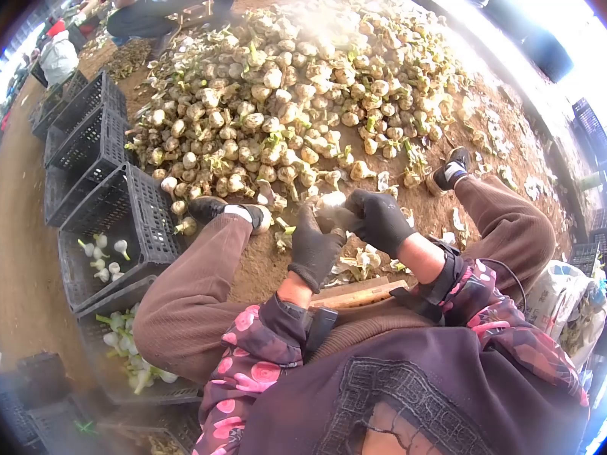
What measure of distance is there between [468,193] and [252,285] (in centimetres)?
64.5

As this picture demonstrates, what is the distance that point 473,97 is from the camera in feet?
2.244

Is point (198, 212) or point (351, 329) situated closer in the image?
point (351, 329)

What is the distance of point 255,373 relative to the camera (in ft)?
0.892

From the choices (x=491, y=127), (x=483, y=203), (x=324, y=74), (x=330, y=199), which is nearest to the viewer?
(x=330, y=199)

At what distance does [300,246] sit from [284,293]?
7.5 centimetres

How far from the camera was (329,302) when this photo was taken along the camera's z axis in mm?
485

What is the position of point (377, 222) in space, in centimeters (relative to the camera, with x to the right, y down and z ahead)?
(10.5, -0.8, 32.2)

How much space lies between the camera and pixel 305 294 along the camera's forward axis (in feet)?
1.030

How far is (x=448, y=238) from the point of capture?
0.634 meters

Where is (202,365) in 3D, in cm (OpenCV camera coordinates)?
(-15.8, 21.2, 29.2)

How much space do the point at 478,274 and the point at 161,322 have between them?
490 millimetres

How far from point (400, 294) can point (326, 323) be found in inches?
5.72

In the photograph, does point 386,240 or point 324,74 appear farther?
point 324,74

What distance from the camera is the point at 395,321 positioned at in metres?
0.299

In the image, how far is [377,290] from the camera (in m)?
0.488

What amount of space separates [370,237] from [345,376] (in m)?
0.198

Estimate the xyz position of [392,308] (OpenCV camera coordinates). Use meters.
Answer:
(0.144, 0.132, 0.344)

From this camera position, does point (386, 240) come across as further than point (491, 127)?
No

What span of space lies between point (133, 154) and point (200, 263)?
63.1cm

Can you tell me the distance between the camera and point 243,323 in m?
0.295

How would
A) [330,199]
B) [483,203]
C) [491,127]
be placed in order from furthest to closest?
[491,127]
[483,203]
[330,199]

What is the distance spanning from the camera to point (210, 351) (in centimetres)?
30.3
